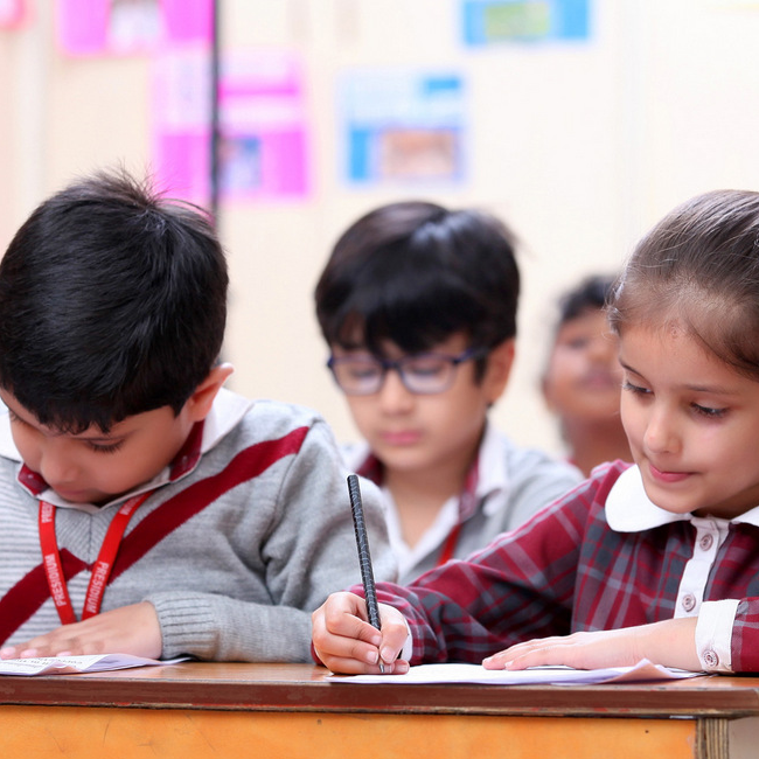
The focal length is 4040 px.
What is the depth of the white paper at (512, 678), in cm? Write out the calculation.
Edge pixels: (331, 675), (698, 673)
Real span ≈ 27.9 cm
Span in pixels = √((698 − 331)² + (675 − 673)²) = 367 px
Distance = focal length × real span / span in pixels = 4040 × 27.9 / 367 = 307.1 cm
